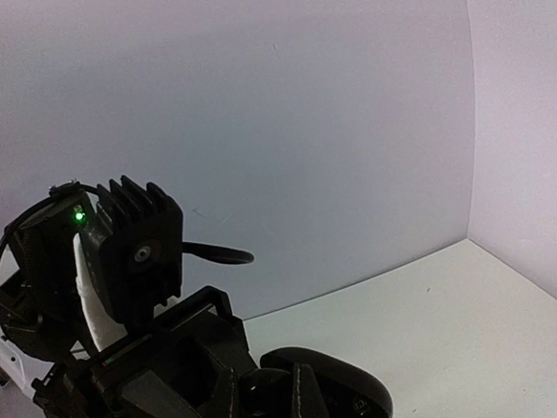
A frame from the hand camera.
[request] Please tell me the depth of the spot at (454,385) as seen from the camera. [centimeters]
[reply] 36.9 centimeters
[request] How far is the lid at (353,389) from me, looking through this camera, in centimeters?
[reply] 9.4 centimeters
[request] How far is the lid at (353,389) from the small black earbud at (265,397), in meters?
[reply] 0.036 meters
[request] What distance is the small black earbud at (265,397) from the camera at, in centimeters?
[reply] 7.4 centimeters
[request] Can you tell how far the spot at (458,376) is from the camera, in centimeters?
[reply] 38.1 centimeters
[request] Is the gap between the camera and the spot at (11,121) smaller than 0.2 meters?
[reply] No
